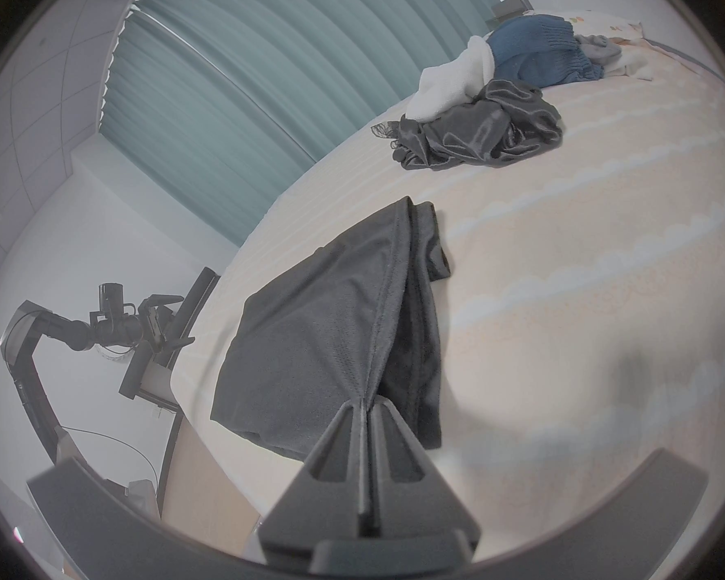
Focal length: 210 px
Relative to the camera, the spot at pixel <214, 136> sits at a depth of 132.3 cm.
The depth of the spot at pixel <444, 329> is 12.2 cm.
The estimated depth of the spot at pixel <478, 210> from the camera is 15.7 cm.
By my estimate, the spot at pixel <476, 127> is 16.6 cm from the camera.
The segment joining the spot at pixel <444, 329> and the spot at pixel <478, 210> has a length of 10.7 cm.
The spot at pixel <249, 176> has a depth from the camera of 165.5 cm.
